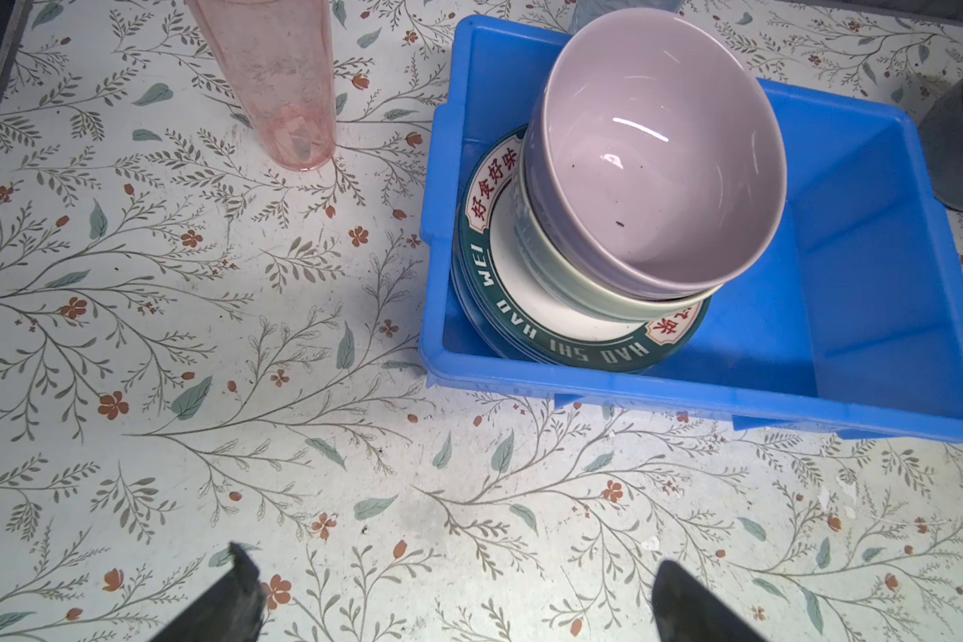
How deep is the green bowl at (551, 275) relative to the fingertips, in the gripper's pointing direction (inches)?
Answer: Roughly 6.8 inches.
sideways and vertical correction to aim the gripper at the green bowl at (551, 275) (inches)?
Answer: 2.5 inches right and 0.8 inches up, then it's aligned.
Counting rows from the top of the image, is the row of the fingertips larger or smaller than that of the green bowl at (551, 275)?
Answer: The row number is larger for the fingertips.
